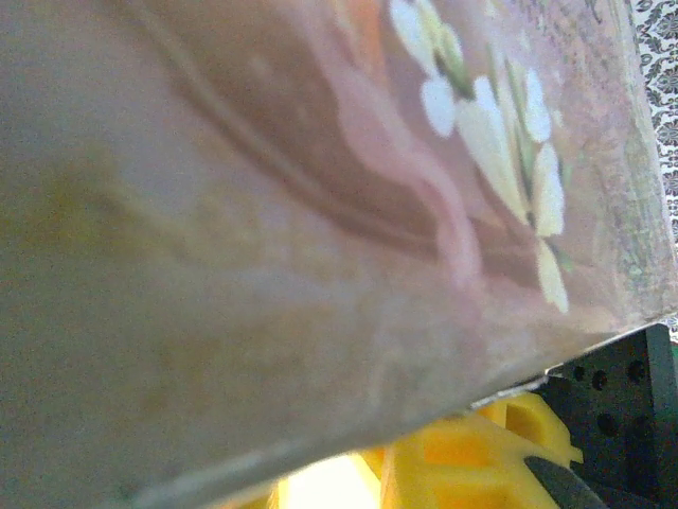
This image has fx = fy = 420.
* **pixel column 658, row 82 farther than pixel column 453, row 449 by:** 41.9 cm.
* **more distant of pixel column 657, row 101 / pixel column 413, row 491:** Pixel column 657, row 101.
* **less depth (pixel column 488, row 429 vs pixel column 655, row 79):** Pixel column 488, row 429.
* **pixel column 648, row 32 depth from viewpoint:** 48.4 cm.
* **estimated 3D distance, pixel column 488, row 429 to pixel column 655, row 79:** 60.2 cm.
